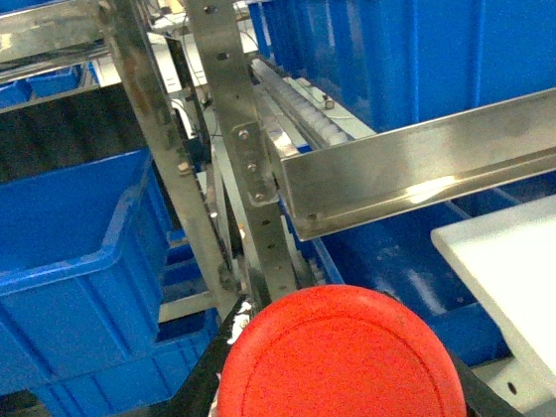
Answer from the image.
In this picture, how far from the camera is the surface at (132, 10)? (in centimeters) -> It's 40.9 centimeters away.
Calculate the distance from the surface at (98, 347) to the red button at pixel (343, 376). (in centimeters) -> approx 47.5 centimeters
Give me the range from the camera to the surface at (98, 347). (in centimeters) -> 46.3 centimeters.
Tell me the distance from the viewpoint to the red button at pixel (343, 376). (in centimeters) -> Roughly 6.4 centimeters.
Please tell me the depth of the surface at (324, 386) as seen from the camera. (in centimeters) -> I'd estimate 6.5 centimeters.
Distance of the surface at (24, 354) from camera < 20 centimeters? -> no
